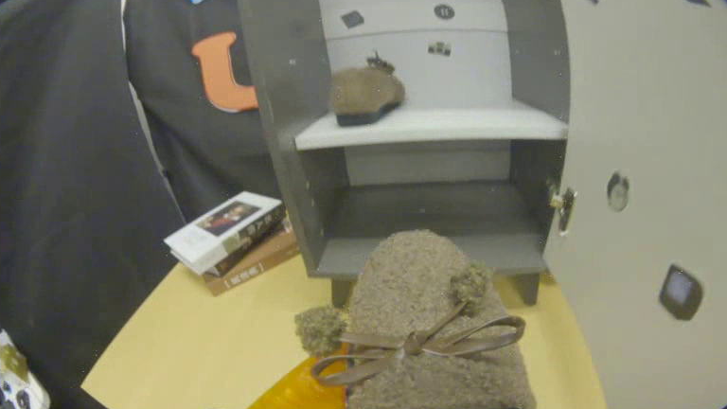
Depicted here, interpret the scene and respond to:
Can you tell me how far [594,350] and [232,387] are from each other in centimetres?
46.5

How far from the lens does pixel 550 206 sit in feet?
1.282

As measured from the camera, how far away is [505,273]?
38.0cm

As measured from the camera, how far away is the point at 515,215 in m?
0.479

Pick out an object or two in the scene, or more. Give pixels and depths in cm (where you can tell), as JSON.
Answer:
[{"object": "yellow table", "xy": [198, 346], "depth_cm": 41.7}, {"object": "grey shoe cabinet", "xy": [274, 62], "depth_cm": 31.4}, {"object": "fuzzy brown shoe", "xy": [430, 328]}]

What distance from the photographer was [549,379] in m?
0.288

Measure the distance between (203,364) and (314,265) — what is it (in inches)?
10.57

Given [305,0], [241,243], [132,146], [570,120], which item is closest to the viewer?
[570,120]

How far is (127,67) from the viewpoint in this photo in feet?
2.284

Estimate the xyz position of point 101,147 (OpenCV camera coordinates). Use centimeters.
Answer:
(-78.9, -22.1, 67.7)

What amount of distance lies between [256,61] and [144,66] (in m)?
0.764

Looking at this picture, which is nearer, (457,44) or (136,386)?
(136,386)

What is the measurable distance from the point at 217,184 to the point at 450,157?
66.8 centimetres

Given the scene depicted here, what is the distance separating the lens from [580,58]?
228 millimetres

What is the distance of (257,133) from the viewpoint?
2.528ft

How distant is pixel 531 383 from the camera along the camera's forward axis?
0.952 feet

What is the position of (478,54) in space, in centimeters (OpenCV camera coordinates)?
(21.2, -32.3, 48.5)
